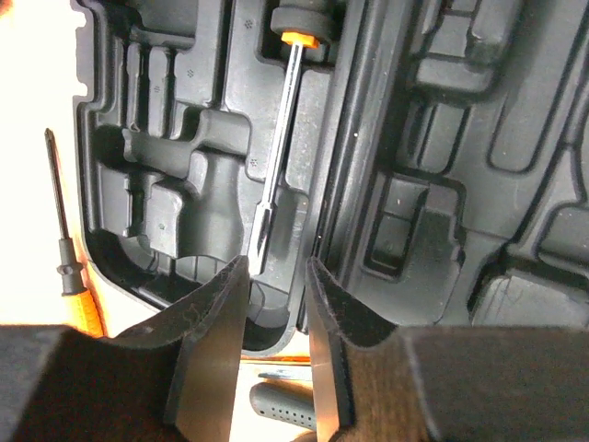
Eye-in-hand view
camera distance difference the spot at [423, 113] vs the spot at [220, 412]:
48mm.
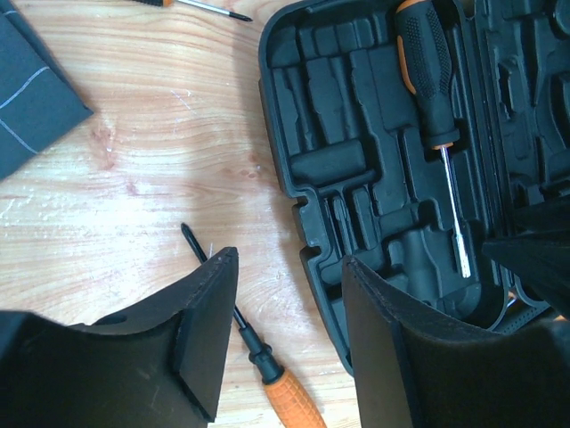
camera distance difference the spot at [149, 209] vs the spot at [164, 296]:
128mm.
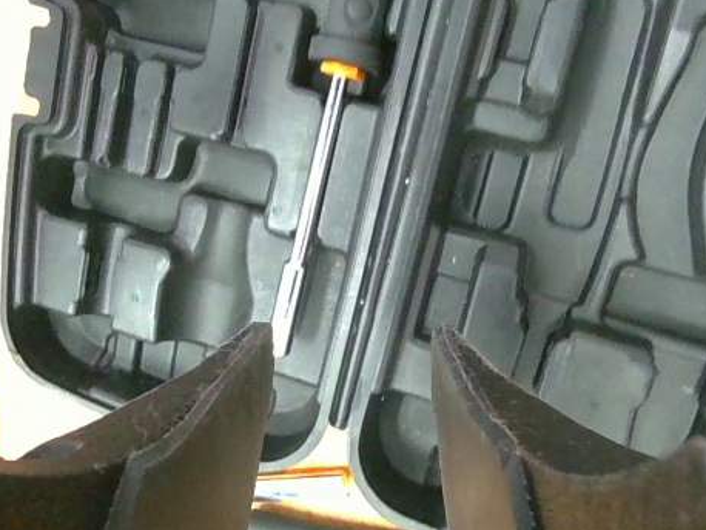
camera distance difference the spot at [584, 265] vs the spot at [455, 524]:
96mm.
